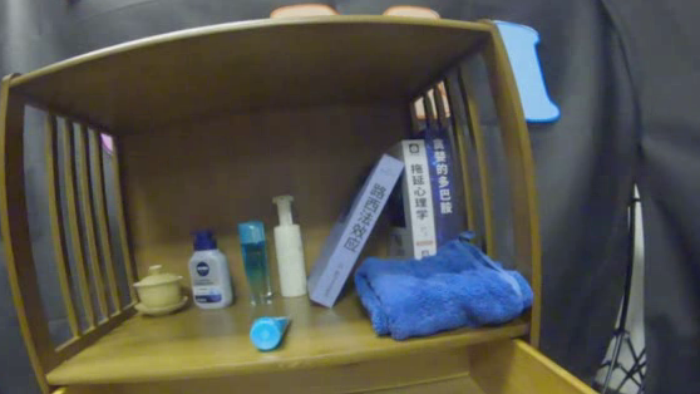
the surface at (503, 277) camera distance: 40.0 cm
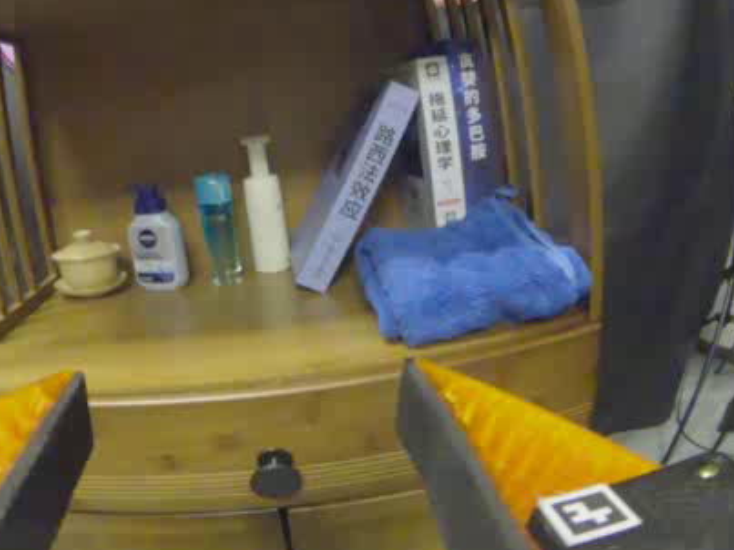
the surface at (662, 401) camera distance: 115.3 cm
